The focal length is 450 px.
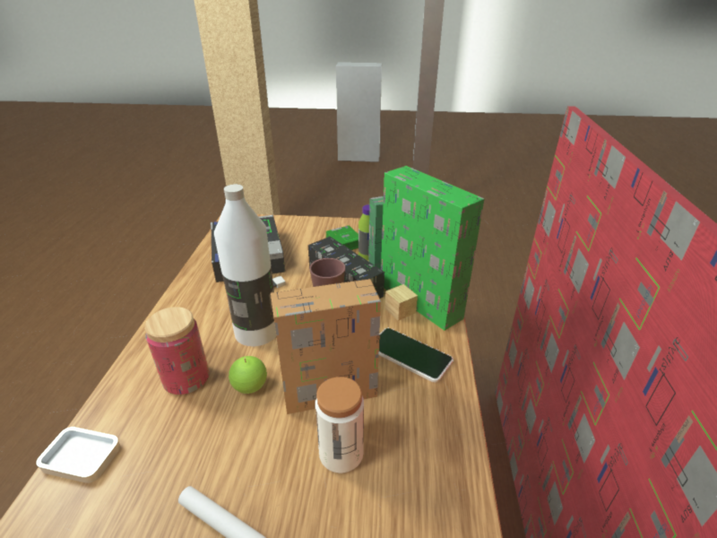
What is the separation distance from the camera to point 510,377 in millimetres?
1497

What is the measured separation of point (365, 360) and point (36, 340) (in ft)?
6.029

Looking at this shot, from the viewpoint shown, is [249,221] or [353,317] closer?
[353,317]

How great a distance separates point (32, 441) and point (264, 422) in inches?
49.91

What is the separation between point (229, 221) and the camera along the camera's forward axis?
2.441 ft

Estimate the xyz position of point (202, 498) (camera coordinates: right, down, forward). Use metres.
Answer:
(-0.208, 0.306, 0.602)

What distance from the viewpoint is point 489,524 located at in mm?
599

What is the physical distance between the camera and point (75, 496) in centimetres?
63.0

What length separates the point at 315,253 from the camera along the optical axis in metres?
1.044

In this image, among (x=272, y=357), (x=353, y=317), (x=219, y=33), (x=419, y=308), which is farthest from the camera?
(x=219, y=33)

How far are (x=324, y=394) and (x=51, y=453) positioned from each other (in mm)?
435

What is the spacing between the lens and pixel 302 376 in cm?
70.4

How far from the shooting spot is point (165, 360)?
0.726 m

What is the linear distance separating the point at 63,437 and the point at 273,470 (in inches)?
13.14

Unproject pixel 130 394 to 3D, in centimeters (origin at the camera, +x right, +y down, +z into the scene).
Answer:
(-39.3, 21.6, 78.0)

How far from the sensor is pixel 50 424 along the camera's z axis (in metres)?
1.572

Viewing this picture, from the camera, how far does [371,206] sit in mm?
1022

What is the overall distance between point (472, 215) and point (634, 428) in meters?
0.442

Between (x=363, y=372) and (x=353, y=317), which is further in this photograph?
(x=363, y=372)

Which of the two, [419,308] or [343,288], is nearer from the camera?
[343,288]

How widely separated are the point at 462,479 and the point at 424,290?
1.221 feet

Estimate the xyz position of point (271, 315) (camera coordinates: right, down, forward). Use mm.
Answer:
(-167, 88, 862)

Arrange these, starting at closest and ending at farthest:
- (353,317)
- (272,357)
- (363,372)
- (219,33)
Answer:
(353,317)
(363,372)
(272,357)
(219,33)
